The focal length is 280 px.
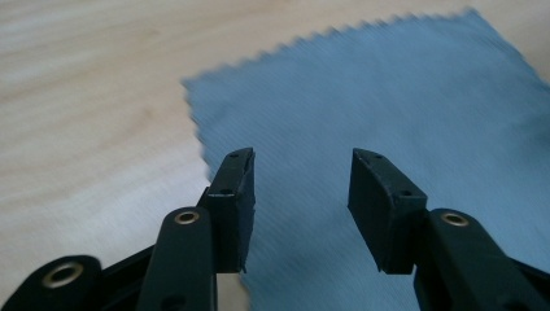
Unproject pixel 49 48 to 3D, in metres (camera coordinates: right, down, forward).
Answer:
(-0.147, -0.070, 0.182)

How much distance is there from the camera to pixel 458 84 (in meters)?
0.195

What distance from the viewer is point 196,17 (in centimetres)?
20.5

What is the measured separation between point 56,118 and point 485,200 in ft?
0.817

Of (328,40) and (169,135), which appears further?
(328,40)

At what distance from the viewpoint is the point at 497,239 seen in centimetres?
14.8

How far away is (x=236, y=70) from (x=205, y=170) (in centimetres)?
7.3

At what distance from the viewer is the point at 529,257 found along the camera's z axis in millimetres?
145

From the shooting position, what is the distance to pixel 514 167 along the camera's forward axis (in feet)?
0.544

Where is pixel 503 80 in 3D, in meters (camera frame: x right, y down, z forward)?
(0.164, -0.054, 0.200)

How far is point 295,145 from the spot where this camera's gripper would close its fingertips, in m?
0.053

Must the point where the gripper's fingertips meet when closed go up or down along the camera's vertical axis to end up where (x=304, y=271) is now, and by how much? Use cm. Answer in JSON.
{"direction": "down", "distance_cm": 4.9}

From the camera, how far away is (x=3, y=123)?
0.157 metres

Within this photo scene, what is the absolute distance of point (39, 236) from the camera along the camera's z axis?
0.133 m

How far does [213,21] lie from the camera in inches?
8.04

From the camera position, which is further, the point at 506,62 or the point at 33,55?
the point at 506,62

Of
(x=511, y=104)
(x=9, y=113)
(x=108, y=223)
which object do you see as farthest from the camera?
(x=511, y=104)

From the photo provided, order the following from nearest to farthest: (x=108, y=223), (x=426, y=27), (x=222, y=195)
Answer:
(x=222, y=195) < (x=108, y=223) < (x=426, y=27)

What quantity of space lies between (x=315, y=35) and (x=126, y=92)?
0.442 ft

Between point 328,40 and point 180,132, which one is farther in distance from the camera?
point 328,40

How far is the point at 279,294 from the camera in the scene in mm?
131

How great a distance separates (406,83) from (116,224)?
0.196 meters

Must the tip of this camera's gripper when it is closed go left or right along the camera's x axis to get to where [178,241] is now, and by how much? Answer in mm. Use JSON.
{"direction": "left", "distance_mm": 31}

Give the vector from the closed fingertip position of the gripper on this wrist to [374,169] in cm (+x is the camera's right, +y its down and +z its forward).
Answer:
(2.1, -0.3, -2.7)

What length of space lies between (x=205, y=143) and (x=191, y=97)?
0.033m

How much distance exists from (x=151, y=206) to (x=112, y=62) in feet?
0.338

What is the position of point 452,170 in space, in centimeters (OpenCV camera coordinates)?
(10.5, 0.9, 16.5)
